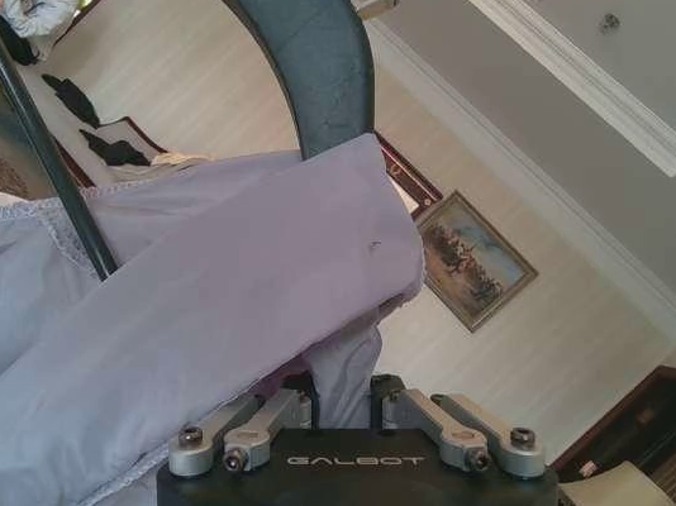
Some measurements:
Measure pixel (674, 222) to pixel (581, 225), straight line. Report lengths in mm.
741 mm
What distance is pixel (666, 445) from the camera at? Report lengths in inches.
122.6 in
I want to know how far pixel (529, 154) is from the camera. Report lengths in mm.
3526 mm
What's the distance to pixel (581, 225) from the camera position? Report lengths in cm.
353.4 cm
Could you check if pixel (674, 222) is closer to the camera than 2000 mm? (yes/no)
No
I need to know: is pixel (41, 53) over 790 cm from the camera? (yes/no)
No
